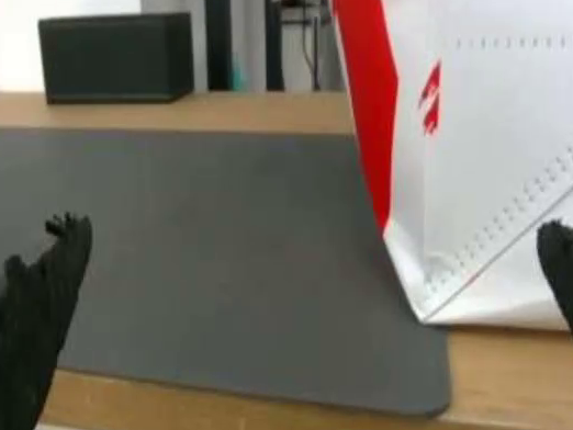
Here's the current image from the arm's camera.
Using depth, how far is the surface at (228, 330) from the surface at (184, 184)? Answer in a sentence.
They're about 219 millimetres apart.
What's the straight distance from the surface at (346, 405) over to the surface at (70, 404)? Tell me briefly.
Approximately 129 millimetres.
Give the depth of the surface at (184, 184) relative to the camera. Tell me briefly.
Looks like 465 millimetres.
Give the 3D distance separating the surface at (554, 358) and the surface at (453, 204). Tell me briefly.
Approximately 66 millimetres.
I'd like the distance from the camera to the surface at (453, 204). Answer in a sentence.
The camera is 239 millimetres from the surface at (453, 204).
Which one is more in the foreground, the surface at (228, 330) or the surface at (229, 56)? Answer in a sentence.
The surface at (228, 330) is nearer.
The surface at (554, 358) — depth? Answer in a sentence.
That's 234 millimetres.
